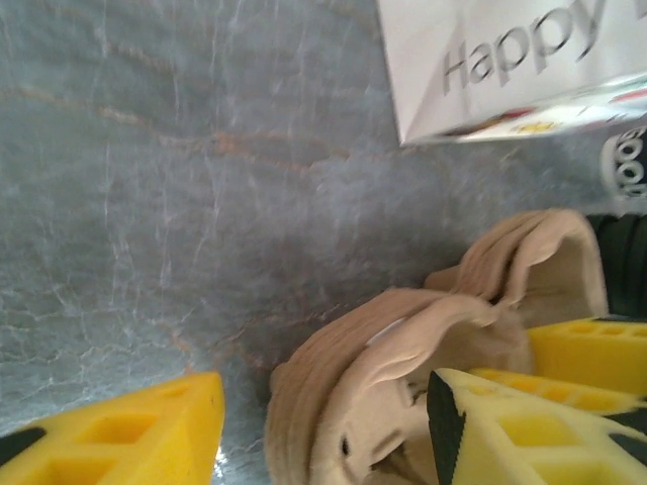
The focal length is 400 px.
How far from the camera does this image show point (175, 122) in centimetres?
16.8

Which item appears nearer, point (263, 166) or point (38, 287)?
point (38, 287)

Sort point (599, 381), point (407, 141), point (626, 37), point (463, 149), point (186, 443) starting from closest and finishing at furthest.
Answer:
point (186, 443) → point (626, 37) → point (599, 381) → point (407, 141) → point (463, 149)

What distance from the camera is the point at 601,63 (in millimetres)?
145

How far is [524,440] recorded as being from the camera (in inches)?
2.81

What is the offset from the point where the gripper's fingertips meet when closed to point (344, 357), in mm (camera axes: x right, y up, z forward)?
(7, -3, 40)

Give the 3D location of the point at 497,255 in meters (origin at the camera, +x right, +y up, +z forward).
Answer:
(0.085, -0.006, 0.189)

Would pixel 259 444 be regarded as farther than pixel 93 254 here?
Yes

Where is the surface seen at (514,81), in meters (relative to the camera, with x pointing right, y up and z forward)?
(0.085, 0.070, 0.170)

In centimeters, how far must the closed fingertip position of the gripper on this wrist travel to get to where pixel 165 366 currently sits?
9.6

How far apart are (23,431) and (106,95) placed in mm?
131

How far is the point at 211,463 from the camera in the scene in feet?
0.29

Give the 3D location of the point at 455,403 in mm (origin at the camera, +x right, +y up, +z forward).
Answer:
(25, -30, 73)

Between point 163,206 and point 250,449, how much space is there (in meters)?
0.12

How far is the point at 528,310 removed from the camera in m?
0.25

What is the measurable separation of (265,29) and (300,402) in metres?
0.17

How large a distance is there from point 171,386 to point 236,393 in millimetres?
104

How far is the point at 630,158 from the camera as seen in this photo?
35.2 centimetres

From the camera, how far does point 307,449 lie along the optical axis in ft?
0.40

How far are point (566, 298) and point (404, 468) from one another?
0.454 feet

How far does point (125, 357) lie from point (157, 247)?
4.5 centimetres

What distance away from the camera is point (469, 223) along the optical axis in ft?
0.88

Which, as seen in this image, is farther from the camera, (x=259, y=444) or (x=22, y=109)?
(x=259, y=444)

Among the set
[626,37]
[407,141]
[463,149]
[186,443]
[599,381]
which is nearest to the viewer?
[186,443]

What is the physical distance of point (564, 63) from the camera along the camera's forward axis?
15.3 centimetres

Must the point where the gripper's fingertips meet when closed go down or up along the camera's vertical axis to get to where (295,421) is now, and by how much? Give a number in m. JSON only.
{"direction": "down", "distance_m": 0.023}

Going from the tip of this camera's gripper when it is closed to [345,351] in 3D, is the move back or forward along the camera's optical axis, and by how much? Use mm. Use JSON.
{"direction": "forward", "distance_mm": 41}
